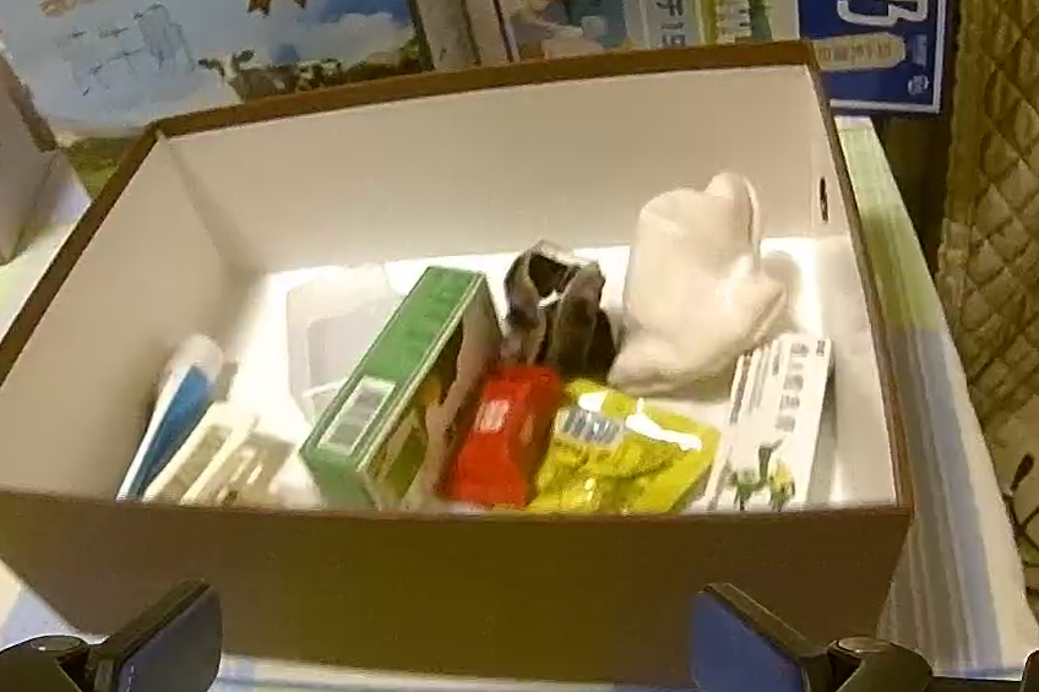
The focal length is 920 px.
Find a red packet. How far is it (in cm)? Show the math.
Position in the image: (505, 436)
Edge pixels: (470, 425), (546, 449)
Apparent span = √((546 - 470)² + (449 - 425)²) = 80 px
Actual span ≈ 3.3 cm
Distance = focal length × actual span / apparent span = 920 × 3.3 / 80 = 38.0 cm
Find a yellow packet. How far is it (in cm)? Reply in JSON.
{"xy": [624, 461], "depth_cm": 36.6}
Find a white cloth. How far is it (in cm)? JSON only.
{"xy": [701, 283], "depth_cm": 37.5}
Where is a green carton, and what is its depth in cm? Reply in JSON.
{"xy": [402, 383], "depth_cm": 36.4}
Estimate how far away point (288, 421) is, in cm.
44.5
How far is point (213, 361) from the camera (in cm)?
46.5
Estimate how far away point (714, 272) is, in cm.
37.5
